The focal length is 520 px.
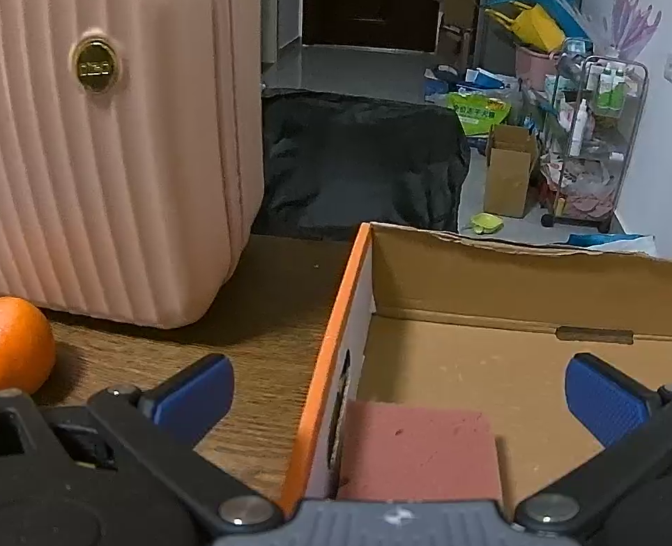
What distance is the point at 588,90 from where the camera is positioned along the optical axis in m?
1.57

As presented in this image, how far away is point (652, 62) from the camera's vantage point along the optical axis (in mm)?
1457

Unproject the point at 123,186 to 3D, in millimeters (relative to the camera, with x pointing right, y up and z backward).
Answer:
(-112, 43, -254)

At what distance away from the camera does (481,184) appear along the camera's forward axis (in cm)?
208.0

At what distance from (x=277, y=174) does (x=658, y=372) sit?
94.3 centimetres

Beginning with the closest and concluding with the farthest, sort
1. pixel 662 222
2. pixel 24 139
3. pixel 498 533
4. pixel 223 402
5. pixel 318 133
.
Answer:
pixel 498 533 → pixel 223 402 → pixel 24 139 → pixel 318 133 → pixel 662 222

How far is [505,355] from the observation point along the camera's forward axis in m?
0.31

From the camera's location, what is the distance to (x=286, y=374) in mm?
306

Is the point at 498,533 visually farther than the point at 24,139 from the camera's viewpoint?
No

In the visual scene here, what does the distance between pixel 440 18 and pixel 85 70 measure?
4.17 metres

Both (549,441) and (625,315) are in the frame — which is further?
(625,315)

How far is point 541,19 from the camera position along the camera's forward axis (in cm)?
203.0

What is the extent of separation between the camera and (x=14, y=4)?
20.0 cm

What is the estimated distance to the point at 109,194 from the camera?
258 mm

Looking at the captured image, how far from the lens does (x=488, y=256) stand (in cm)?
30.8

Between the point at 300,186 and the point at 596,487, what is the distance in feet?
3.58

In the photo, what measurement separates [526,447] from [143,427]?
0.23m

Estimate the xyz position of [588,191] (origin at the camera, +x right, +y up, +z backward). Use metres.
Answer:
(0.951, 0.301, -1.792)

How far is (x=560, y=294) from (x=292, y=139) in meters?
0.88

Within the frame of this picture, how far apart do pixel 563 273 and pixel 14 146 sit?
0.34 m

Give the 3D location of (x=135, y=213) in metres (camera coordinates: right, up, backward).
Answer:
(-0.107, 0.030, -0.262)

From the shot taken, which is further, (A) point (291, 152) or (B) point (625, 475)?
(A) point (291, 152)

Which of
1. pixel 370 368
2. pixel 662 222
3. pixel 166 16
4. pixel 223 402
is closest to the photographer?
pixel 223 402
